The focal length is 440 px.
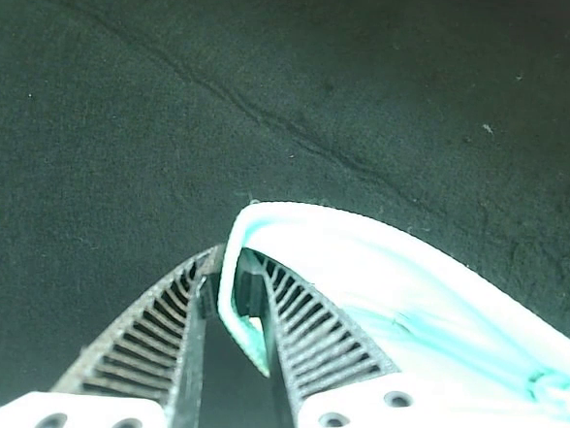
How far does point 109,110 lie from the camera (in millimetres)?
213

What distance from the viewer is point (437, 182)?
0.712ft

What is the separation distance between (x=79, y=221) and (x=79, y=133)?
0.044 meters

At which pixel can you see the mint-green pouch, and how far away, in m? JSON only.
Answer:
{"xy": [399, 290], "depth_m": 0.190}

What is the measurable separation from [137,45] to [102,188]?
81 mm

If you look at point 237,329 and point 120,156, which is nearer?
point 237,329

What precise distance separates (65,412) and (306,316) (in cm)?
5.5

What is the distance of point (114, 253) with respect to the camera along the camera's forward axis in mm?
191

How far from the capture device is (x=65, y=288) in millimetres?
185

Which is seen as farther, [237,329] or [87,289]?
[87,289]

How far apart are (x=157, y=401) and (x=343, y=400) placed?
3.4 centimetres

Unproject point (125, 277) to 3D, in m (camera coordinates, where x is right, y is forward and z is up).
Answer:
(-0.068, 0.188, -0.027)

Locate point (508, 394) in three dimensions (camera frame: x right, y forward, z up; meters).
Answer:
(0.092, 0.180, -0.074)

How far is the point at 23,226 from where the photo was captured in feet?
0.629

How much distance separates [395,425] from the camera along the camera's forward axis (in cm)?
7.1

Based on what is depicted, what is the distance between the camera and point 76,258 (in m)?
0.189

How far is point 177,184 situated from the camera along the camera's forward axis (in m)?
0.204
